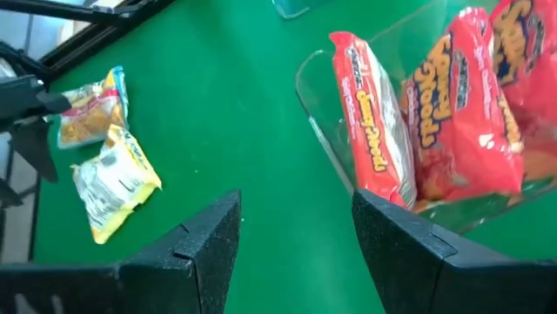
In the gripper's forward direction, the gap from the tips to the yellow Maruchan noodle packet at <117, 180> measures 24 cm.
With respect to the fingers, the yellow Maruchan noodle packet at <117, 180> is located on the left.
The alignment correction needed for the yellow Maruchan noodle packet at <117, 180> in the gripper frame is 22 cm left and 10 cm down.
